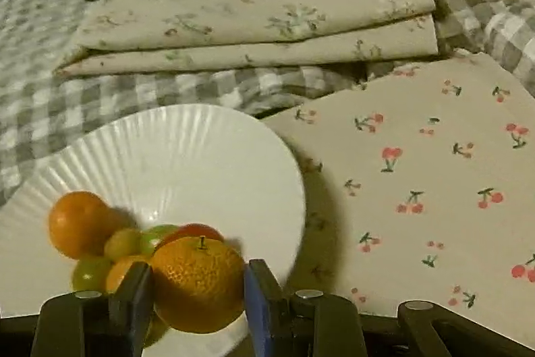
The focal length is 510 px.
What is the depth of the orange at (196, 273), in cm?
14.5
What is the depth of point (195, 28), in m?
0.36
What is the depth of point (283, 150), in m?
0.28
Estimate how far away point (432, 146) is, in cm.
26.7
